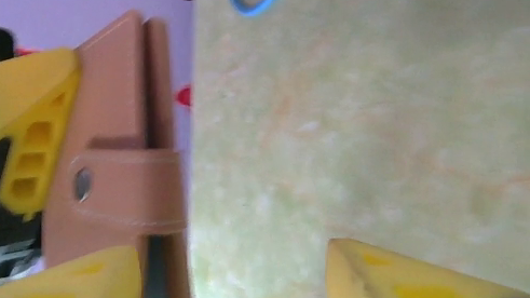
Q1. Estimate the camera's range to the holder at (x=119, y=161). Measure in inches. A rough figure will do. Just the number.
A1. 5

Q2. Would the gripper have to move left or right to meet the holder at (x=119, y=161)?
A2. left

